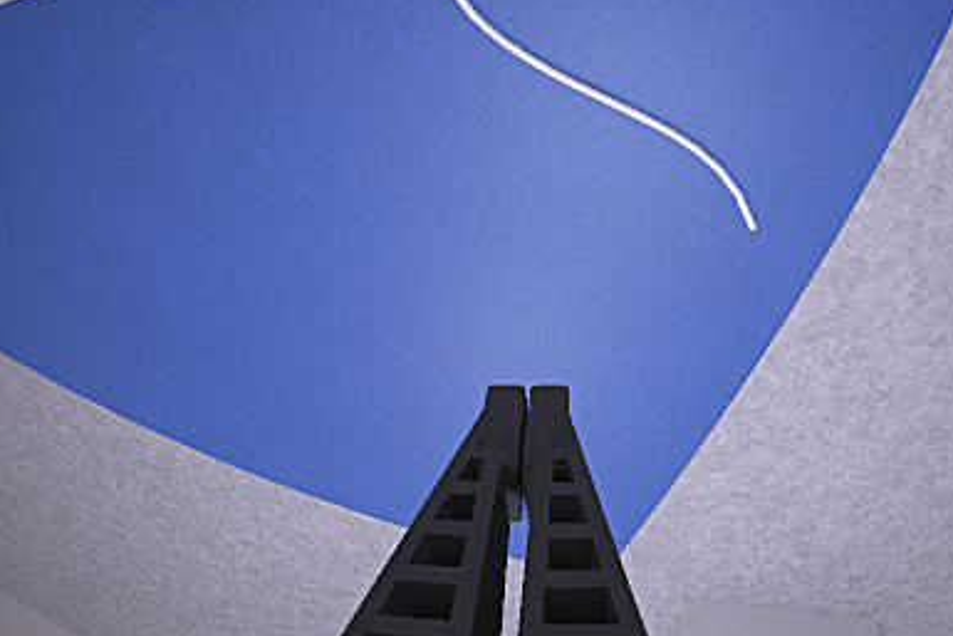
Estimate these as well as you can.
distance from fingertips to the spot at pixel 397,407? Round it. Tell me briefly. The spot at pixel 397,407 is 40 centimetres away.
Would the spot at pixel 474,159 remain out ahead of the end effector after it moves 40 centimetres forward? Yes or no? No
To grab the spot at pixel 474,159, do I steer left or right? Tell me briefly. For the spot at pixel 474,159, it's left.
